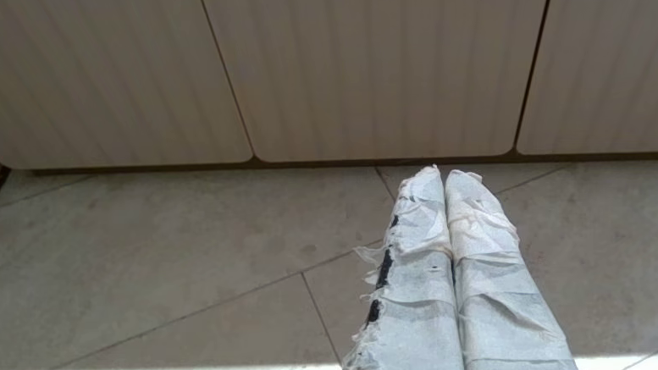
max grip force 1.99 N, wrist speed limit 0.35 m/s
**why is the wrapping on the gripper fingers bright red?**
it isn't red, it's whitish

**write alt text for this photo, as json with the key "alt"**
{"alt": "two gripper fingers wrapped in frayed pale tape over a tiled floor, facing a row of ribbed panels"}

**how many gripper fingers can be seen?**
two

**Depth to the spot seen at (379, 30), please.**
72.7 cm

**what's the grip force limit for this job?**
1.99 N

